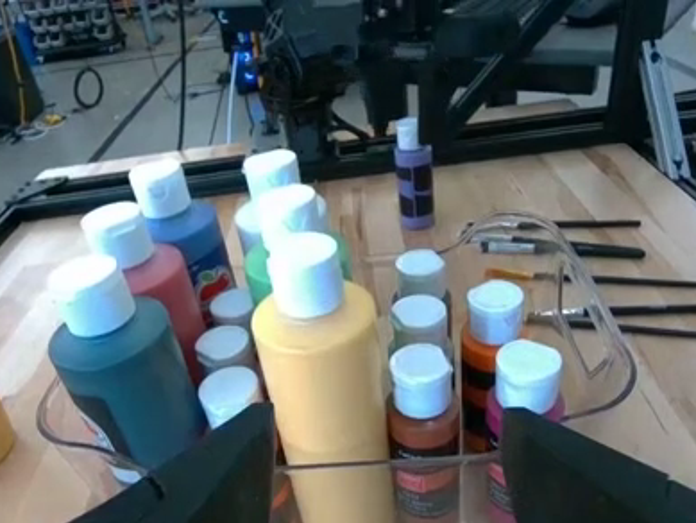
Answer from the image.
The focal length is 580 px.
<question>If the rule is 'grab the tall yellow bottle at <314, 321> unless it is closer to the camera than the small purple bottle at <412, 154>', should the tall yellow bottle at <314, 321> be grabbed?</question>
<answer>No.</answer>
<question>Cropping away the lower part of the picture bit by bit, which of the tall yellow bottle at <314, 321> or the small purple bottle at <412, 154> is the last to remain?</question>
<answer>The small purple bottle.</answer>
